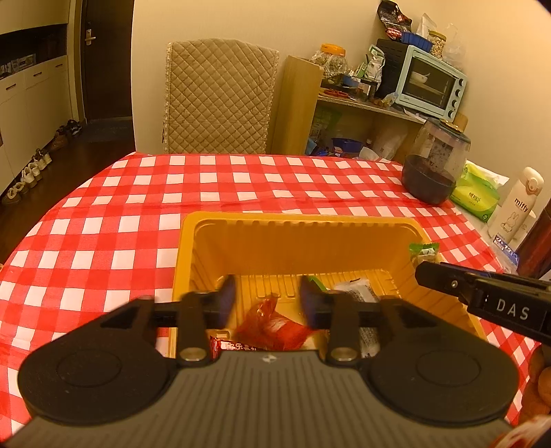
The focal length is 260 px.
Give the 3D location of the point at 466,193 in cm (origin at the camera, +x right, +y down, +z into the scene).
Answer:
(47.1, -5.8, 47.7)

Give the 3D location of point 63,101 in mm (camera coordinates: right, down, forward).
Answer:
(-2150, -1216, 1825)

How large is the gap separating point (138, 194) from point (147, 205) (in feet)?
0.114

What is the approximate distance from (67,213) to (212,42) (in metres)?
0.817

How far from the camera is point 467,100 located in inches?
37.37

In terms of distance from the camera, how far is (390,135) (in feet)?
3.862

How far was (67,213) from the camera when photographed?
0.948 feet

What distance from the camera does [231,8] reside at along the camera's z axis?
33.32 inches

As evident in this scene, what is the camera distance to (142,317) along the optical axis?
76 mm

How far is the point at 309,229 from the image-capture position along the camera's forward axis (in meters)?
0.260

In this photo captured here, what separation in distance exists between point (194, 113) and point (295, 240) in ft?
2.778

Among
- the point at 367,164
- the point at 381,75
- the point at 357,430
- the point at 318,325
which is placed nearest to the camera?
the point at 357,430

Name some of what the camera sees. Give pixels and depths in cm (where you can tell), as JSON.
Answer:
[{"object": "quilted chair", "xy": [217, 97], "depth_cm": 90.7}, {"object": "white bottle", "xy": [516, 203]}, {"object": "yellow plastic tray", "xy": [299, 221], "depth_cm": 25.6}, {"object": "red-wrapped snack", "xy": [272, 327], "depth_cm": 19.8}]

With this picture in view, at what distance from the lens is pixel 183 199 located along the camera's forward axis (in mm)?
354

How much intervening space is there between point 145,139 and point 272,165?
39.41 inches

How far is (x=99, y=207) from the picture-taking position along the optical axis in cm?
31.0

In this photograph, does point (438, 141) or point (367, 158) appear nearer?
point (438, 141)

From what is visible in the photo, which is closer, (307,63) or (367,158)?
(307,63)
